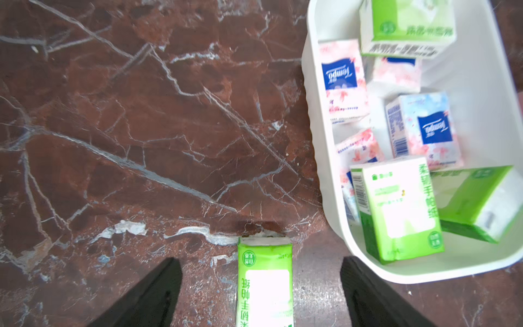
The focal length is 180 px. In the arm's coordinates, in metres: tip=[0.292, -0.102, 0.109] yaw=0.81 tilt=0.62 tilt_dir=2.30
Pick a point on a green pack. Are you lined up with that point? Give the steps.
Green pack: pixel (393, 186)
Spot straight below the gripper: (254, 228)
Offset right in the picture ~ 0.106 m
Offset up in the picture ~ 0.040 m
Picture right, in the arm's axes = (cos(yaw), sin(yaw)) = (cos(0.81), sin(0.81)) = (0.689, 0.724)
Picture up, in the arm's axes = (-sin(yaw), cos(yaw)) = (-0.724, 0.689)
Move = offset right * picture right + offset up * picture up = 0.106 * (0.689, 0.724) + 0.040 * (-0.724, 0.689) = (0.044, 0.104) m
Target = tip + move = (0.292, -0.102) + (0.044, 0.104) = (0.336, 0.002) m
Length of the move = sqrt(0.044**2 + 0.104**2) = 0.113 m
Lined up (within 0.02 m)? 0.113 >= 0.02, so no
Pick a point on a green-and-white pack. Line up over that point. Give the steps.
Green-and-white pack: pixel (264, 308)
Spot straight below the gripper: (254, 228)
Offset right in the picture ~ 0.007 m
Offset up in the picture ~ -0.057 m
Picture right, in the arm's axes = (cos(yaw), sin(yaw)) = (cos(0.81), sin(0.81)) = (0.689, 0.724)
Picture up, in the arm's axes = (-sin(yaw), cos(yaw)) = (-0.724, 0.689)
Move = offset right * picture right + offset up * picture up = 0.007 * (0.689, 0.724) + (-0.057) * (-0.724, 0.689) = (0.046, -0.034) m
Target = tip + move = (0.292, -0.102) + (0.046, -0.034) = (0.338, -0.136) m
Length of the move = sqrt(0.046**2 + (-0.034)**2) = 0.057 m
Lined up before the move (within 0.02 m)? 0.057 >= 0.02, so no
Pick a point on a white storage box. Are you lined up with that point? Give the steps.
White storage box: pixel (469, 72)
Spot straight below the gripper: (254, 228)
Offset right in the picture ~ 0.203 m
Offset up in the picture ~ 0.142 m
Picture right, in the arm's axes = (cos(yaw), sin(yaw)) = (cos(0.81), sin(0.81)) = (0.689, 0.724)
Picture up, in the arm's axes = (-sin(yaw), cos(yaw)) = (-0.724, 0.689)
Move = offset right * picture right + offset up * picture up = 0.203 * (0.689, 0.724) + 0.142 * (-0.724, 0.689) = (0.037, 0.245) m
Target = tip + move = (0.292, -0.102) + (0.037, 0.245) = (0.329, 0.143) m
Length of the move = sqrt(0.037**2 + 0.245**2) = 0.248 m
Lined up (within 0.02 m)? 0.248 >= 0.02, so no
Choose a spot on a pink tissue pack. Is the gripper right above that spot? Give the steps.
Pink tissue pack: pixel (342, 64)
Spot straight below the gripper: (254, 228)
Offset right in the picture ~ 0.084 m
Offset up in the picture ~ 0.154 m
Picture right, in the arm's axes = (cos(yaw), sin(yaw)) = (cos(0.81), sin(0.81)) = (0.689, 0.724)
Picture up, in the arm's axes = (-sin(yaw), cos(yaw)) = (-0.724, 0.689)
Move = offset right * picture right + offset up * picture up = 0.084 * (0.689, 0.724) + 0.154 * (-0.724, 0.689) = (-0.054, 0.167) m
Target = tip + move = (0.292, -0.102) + (-0.054, 0.167) = (0.238, 0.065) m
Length of the move = sqrt((-0.054)**2 + 0.167**2) = 0.176 m
Lined up (within 0.02 m)? 0.176 >= 0.02, so no
